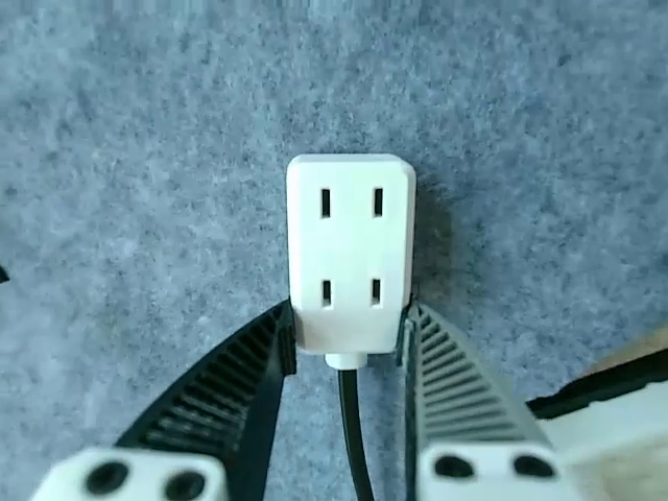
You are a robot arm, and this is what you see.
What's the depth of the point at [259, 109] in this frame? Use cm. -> Estimated at 12.2 cm.
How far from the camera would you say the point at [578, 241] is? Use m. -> The point at [578, 241] sits about 0.121 m away.
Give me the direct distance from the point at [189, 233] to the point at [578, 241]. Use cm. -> 10.6 cm
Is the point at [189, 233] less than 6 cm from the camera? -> No.
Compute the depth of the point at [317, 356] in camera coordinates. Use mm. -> It's roughly 145 mm from the lens.
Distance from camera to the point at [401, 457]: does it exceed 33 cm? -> No.
